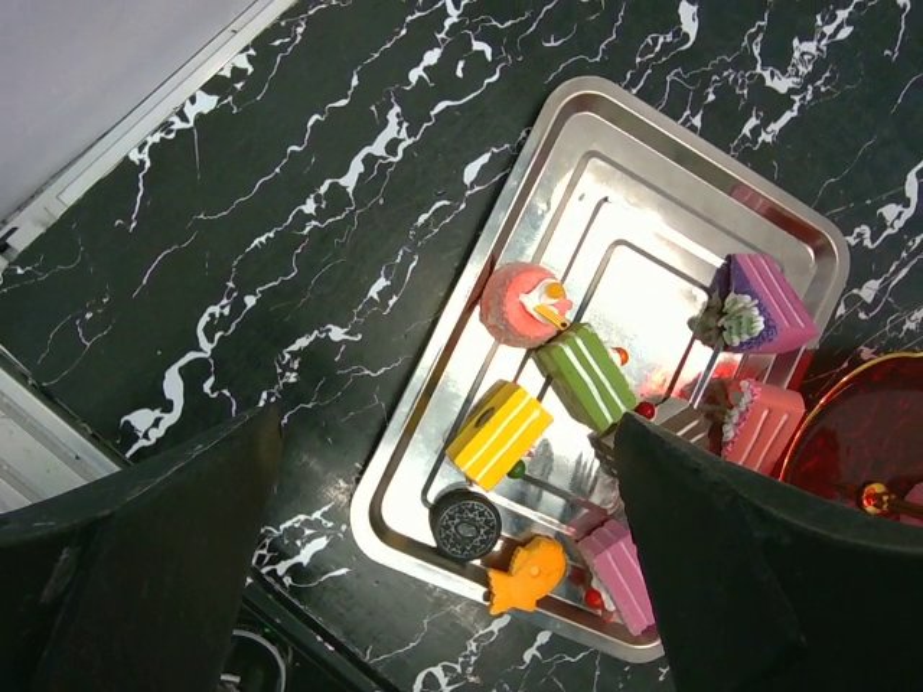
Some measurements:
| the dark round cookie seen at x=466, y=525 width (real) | 4.6 centimeters. |
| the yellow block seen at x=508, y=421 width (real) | 4.4 centimeters. |
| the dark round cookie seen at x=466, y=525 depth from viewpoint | 36.3 centimeters. |
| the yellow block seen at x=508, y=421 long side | 6.2 centimeters. |
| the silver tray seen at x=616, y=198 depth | 38.6 centimeters. |
